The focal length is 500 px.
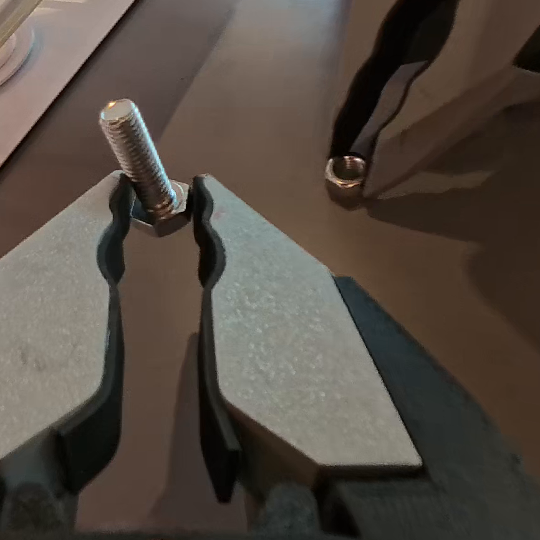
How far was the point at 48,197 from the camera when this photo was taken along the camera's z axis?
0.23m

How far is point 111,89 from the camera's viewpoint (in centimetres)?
26.2

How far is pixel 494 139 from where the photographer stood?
0.681 ft

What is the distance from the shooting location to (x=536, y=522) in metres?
0.07

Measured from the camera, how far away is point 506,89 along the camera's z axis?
0.15m

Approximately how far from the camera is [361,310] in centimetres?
9.4

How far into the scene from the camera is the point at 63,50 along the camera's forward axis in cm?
28.2
